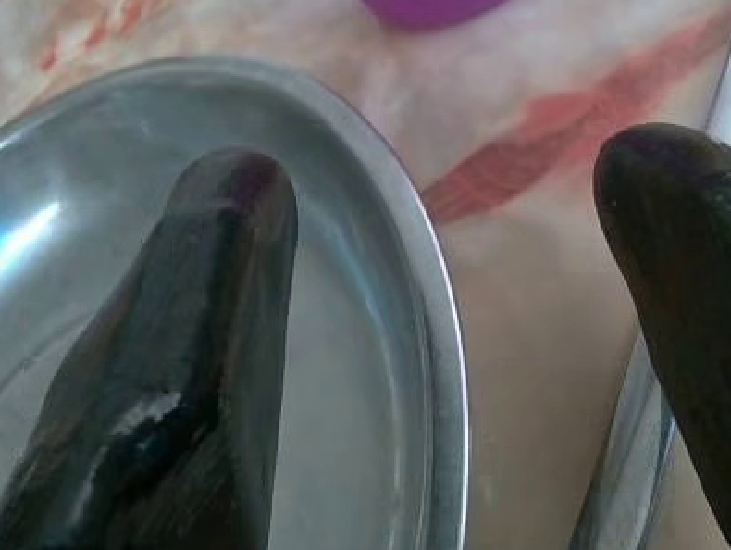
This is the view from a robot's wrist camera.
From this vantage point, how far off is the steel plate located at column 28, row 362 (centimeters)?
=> 19 centimeters
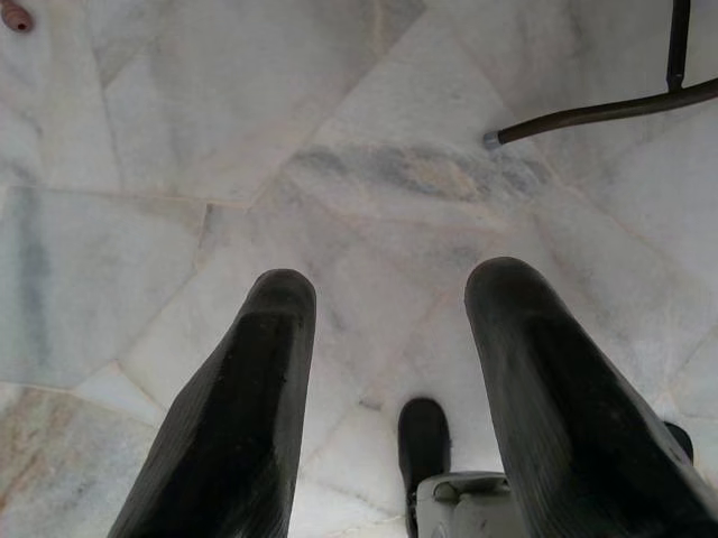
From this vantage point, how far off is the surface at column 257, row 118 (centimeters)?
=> 72 centimeters
